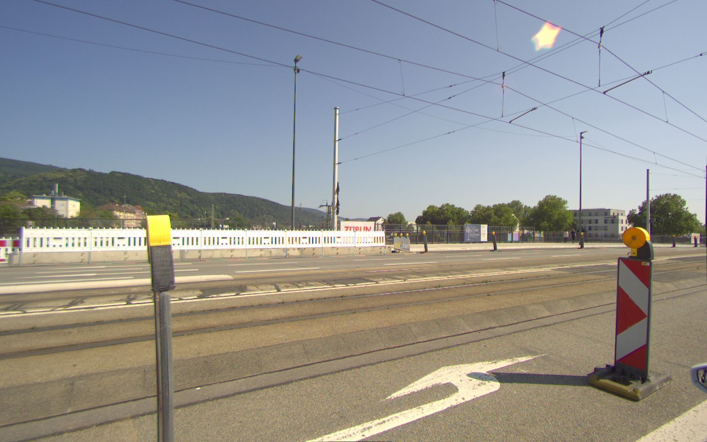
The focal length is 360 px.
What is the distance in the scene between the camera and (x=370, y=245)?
73.6ft

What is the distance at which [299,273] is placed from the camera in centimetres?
949

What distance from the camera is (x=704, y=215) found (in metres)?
59.7

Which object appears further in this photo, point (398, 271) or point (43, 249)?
point (43, 249)

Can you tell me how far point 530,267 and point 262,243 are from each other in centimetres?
1315

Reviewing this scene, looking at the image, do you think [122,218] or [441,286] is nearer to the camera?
[441,286]

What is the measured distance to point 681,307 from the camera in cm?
680

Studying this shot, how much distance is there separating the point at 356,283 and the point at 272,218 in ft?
69.3

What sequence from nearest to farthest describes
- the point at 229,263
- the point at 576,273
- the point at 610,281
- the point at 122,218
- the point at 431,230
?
the point at 610,281
the point at 576,273
the point at 229,263
the point at 122,218
the point at 431,230

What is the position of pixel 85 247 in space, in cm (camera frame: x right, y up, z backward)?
(-1141, -96, -1527)

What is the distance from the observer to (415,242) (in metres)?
31.8

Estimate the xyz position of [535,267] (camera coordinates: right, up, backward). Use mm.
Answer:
(5553, -1302, -11254)

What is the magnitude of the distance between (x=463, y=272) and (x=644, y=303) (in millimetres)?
3878

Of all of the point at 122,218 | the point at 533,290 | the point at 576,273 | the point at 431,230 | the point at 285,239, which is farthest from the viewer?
the point at 431,230

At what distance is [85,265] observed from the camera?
43.7 ft

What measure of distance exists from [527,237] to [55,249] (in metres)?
44.0

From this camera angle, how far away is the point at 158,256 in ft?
54.2

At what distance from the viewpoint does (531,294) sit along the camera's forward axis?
6886 millimetres

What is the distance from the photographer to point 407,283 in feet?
25.9

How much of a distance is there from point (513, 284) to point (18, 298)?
9.42m

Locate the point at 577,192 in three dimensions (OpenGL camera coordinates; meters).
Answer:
(25.05, 3.43, -41.11)

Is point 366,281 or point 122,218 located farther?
point 122,218

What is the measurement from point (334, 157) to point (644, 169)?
4673cm
